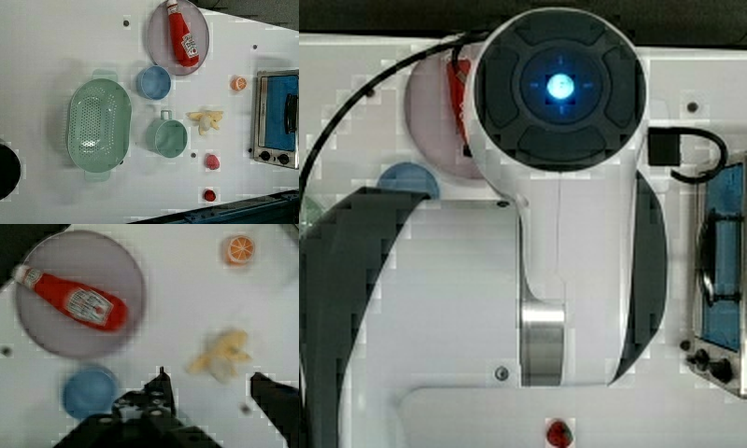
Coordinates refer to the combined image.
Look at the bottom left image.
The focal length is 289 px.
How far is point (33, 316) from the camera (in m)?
0.574
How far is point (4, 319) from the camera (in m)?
0.573
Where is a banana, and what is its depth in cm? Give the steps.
Location: (222, 354)
Opposite edges: (212, 347), (237, 374)
Span in the image = sqrt((237 - 212)^2 + (374 - 347)^2) = 37 px
True span ≈ 7.6 cm
Depth = focal length * true span / span in the image = 289 * 7.6 / 37 = 59.4 cm
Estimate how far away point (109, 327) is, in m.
0.546
